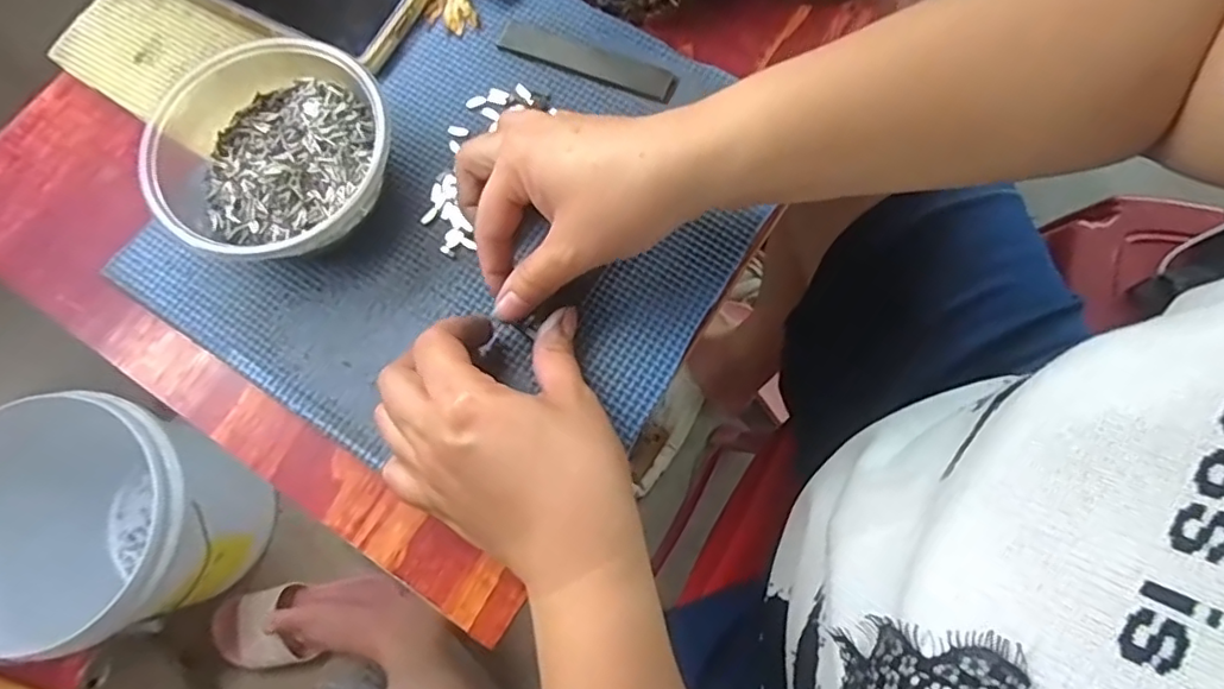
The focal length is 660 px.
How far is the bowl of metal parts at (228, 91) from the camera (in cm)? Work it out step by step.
Edges: (138, 148), (390, 148)
Physical size ≈ 12.6 cm
Apparent size = 390 − 138 = 252 px
Distance from the camera = focal length × physical size / apparent size = 660 × 12.6 / 252 = 33.0 cm
